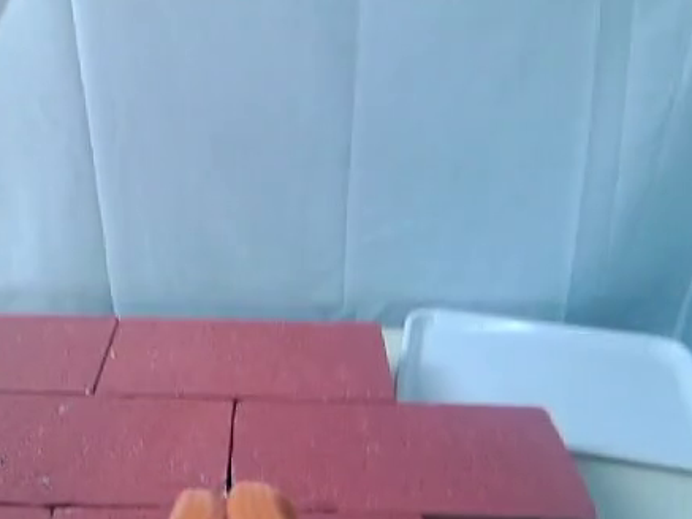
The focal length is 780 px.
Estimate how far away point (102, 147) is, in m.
0.771
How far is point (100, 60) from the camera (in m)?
0.728
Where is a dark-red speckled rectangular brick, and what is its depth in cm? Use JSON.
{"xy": [494, 483], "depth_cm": 52.3}
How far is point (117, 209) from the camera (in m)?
0.805
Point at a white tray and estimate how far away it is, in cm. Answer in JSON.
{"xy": [627, 396], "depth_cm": 69.5}
